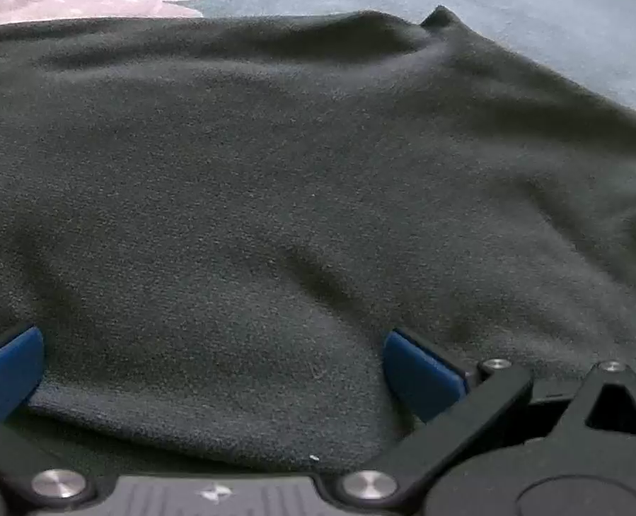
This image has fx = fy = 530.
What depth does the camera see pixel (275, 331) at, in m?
~0.151 m
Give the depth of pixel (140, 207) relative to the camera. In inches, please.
~6.4 in
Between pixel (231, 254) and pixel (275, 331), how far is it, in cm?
~2.8 cm
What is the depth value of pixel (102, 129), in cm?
~17.4 cm
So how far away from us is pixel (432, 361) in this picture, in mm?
~121 mm
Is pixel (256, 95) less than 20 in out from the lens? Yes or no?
yes
